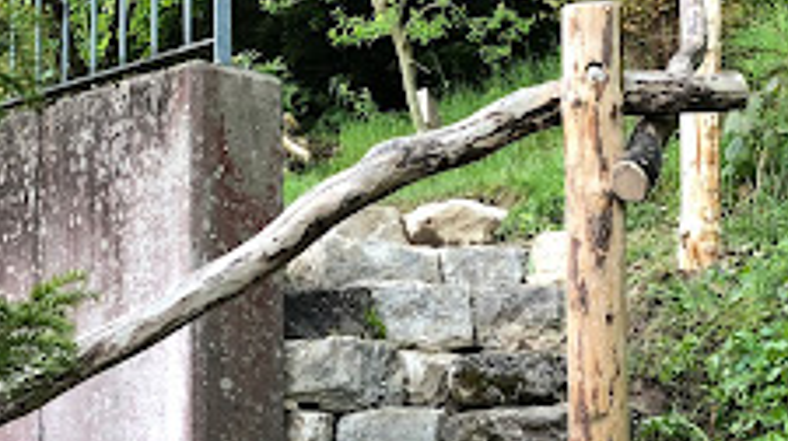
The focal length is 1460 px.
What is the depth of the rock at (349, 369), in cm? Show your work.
Endpoints: (284, 373), (400, 373)
Real span ≈ 33.9 cm
Span in the image = 400 - 284 = 116 px
Distance = focal length · real span / span in the image = 1460 · 33.9 / 116 = 426.7 cm
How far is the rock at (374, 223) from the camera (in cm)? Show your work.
Endpoints: (331, 233), (406, 237)
Real span ≈ 33.1 cm
Span in the image = √((406 - 331)² + (237 - 233)²) = 75 px
Distance = focal length · real span / span in the image = 1460 · 33.1 / 75 = 644.3 cm
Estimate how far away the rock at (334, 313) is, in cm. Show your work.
Endpoints: (283, 316), (378, 315)
Real span ≈ 30.6 cm
Span in the image = √((378 - 283)² + (316 - 315)²) = 95 px
Distance = focal length · real span / span in the image = 1460 · 30.6 / 95 = 470.3 cm
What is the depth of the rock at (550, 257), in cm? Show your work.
Endpoints: (547, 231), (547, 284)
Real span ≈ 20.1 cm
Span in the image = 284 - 231 = 53 px
Distance = focal length · real span / span in the image = 1460 · 20.1 / 53 = 553.7 cm
